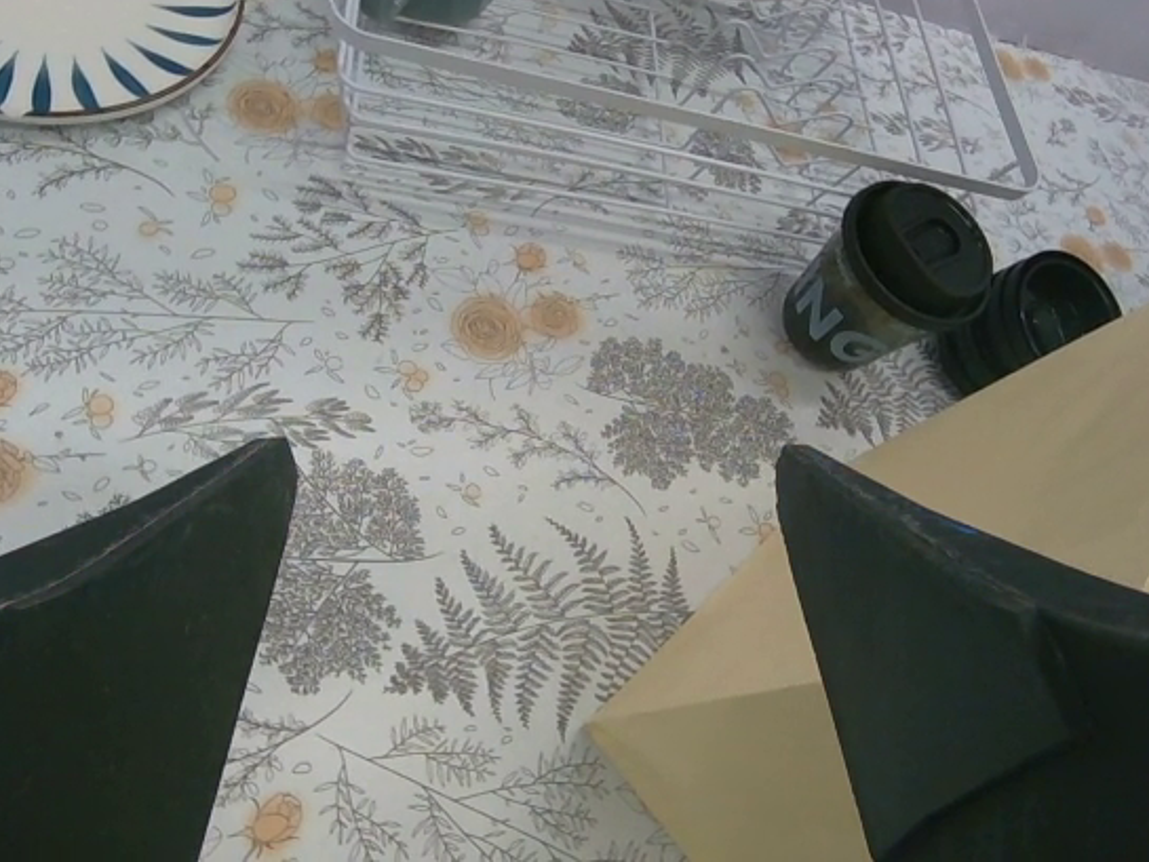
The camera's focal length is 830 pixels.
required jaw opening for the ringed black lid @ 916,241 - 9 cm.
